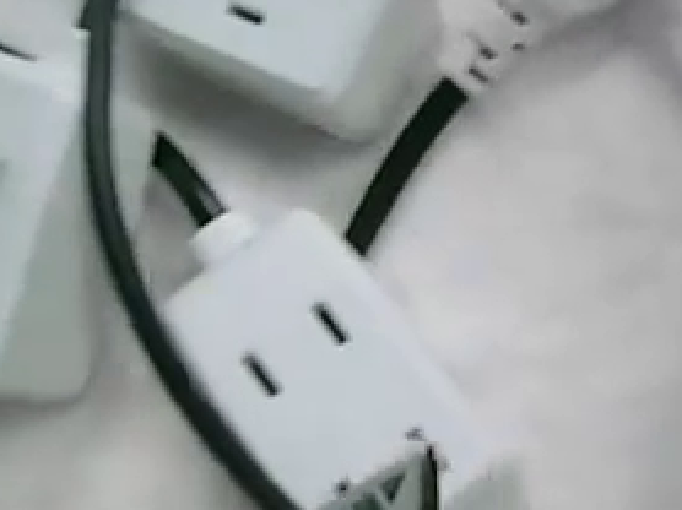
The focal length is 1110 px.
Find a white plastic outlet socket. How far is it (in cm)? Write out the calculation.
Location: (320, 359)
Edge pixels: (238, 434), (405, 319)
Apparent size = sqrt((405 - 238)^2 + (434 - 319)^2) = 203 px
Real size: about 2.8 cm
Distance = focal length * real size / apparent size = 1110 * 2.8 / 203 = 15.3 cm
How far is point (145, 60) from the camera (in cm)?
17.9
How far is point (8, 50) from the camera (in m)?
0.18
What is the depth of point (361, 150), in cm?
16.8
